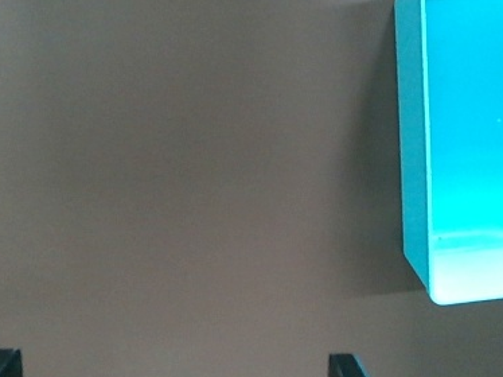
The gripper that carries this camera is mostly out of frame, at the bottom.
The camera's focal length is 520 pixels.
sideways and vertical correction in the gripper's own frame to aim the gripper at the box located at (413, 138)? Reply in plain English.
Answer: Aligning the claw with the box located at (413, 138) in gripper coordinates takes 0.216 metres right and 0.054 metres up.
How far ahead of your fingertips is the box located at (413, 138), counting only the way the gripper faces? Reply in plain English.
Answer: For the fingertips to be even with the box located at (413, 138), the arm must advance 0.369 metres.
